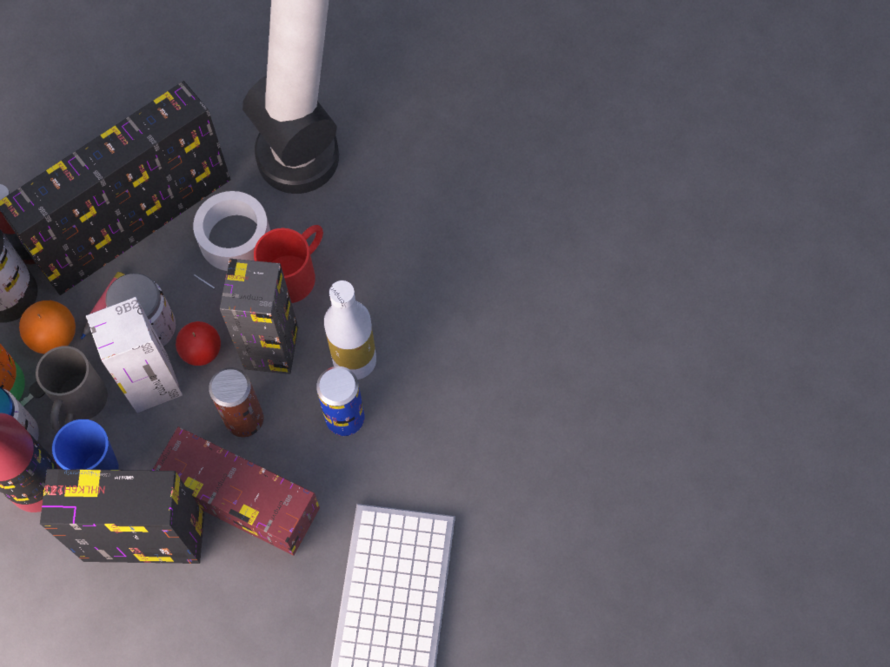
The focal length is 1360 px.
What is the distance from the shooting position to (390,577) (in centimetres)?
174.4

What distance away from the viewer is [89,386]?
1774 mm

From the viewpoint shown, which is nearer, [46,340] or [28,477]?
[28,477]

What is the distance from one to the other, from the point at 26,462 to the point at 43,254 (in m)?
0.302

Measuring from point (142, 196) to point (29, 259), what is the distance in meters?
0.199

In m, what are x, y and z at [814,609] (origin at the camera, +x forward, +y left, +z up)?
(1.742, -0.473, -0.353)

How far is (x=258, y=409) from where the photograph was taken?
179.2 cm

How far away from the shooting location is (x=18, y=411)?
174.7 centimetres

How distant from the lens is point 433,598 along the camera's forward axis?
1.733 meters

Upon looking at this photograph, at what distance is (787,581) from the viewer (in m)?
1.756

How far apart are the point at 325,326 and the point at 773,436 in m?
0.618

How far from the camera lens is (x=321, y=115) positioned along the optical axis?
184.6cm

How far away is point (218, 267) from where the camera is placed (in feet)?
6.314

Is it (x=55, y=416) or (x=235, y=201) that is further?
(x=235, y=201)

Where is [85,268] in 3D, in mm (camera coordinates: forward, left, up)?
(1902, 502, 90)

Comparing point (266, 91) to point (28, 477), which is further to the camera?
point (266, 91)

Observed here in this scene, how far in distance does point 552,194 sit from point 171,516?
2.411 feet
